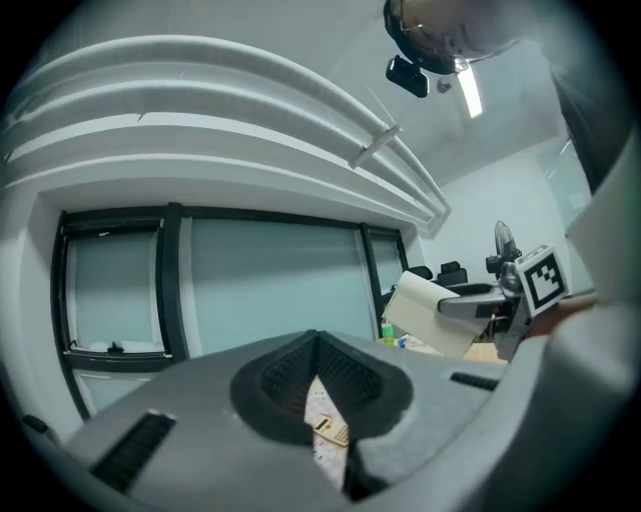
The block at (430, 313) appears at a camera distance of 19 centimeters.
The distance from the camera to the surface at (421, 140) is 235 centimeters.
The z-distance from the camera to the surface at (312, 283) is 118 centimeters.
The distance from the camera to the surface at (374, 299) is 147 centimeters.
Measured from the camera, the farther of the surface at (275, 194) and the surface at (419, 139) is the surface at (419, 139).
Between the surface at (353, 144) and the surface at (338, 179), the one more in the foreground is the surface at (353, 144).
